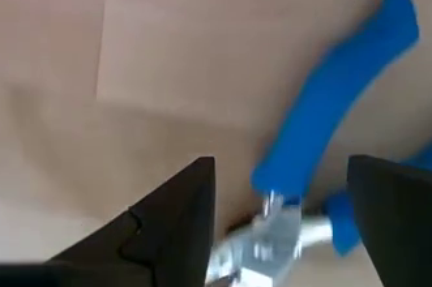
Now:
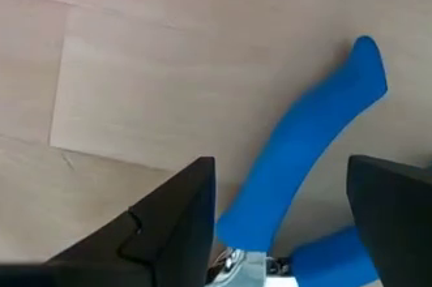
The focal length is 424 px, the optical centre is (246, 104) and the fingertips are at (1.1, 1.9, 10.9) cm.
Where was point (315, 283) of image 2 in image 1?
[346, 230]
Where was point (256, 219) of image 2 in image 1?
[289, 168]
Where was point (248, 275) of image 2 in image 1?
[283, 223]
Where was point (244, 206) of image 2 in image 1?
[279, 156]
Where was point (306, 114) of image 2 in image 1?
[335, 68]
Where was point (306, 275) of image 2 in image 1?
[338, 223]
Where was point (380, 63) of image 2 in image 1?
[412, 12]
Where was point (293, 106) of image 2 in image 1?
[322, 60]
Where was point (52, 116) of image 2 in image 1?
[98, 71]
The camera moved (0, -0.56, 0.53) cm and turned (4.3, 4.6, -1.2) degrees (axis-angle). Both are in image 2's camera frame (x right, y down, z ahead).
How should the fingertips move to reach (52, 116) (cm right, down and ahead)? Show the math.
Same point in image 1: (98, 71)
Lens distortion: small
Corrected for the turn = (98, 71) rotated by (-4.3, -4.6, 1.2) degrees = (60, 99)
Disparity in y = 99 - 116 = -17 px
Pixels from centre = 99 - 104 = -5 px
Depth = (focal length · move down - pixels from centre · move ahead) / disparity = (424 · (-0.56) - (-5) · 0.53) / (-17) = (-237.44 - (-2.65)) / (-17) = -234.79 / (-17) = 13.8 cm
Right of the camera = (x - centre x) · depth / focal length = (52 - 246) · 13.8 / 424 = -6.3 cm
Down from the camera = (y - centre y) · depth / focal length = (116 - 104) · 13.8 / 424 = 0.4 cm
Offset = (right, down, depth) - fingertips = (-6.3, 0.4, 13.8) - (1.1, 1.9, 10.9) = (-7.4, -1.5, 2.9) cm
Between the fingers? no
